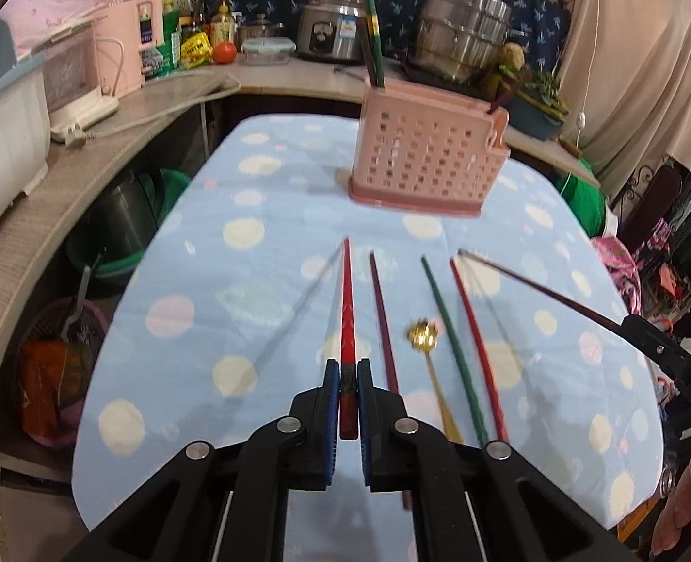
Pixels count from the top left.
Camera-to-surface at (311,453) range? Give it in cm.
roughly 7 centimeters
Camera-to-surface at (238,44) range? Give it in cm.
roughly 78 centimeters
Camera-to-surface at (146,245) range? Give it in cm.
roughly 54 centimeters
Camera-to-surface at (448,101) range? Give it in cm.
roughly 31 centimeters
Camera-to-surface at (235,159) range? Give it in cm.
roughly 40 centimeters
